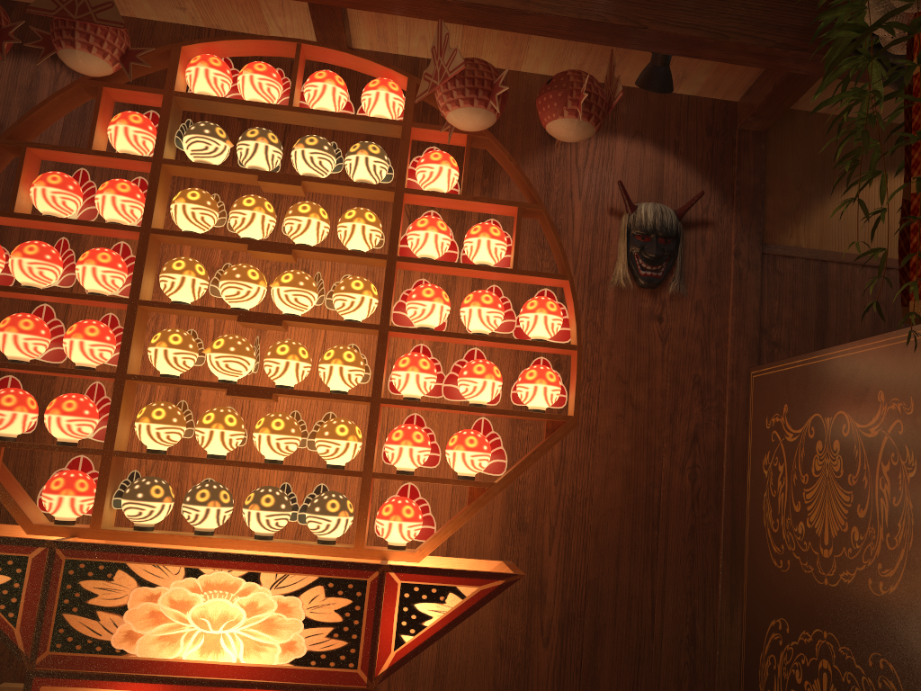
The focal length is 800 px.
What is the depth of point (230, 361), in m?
2.324
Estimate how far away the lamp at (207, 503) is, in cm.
231.1
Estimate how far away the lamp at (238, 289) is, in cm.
242.9
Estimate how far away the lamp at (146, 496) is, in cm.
229.8
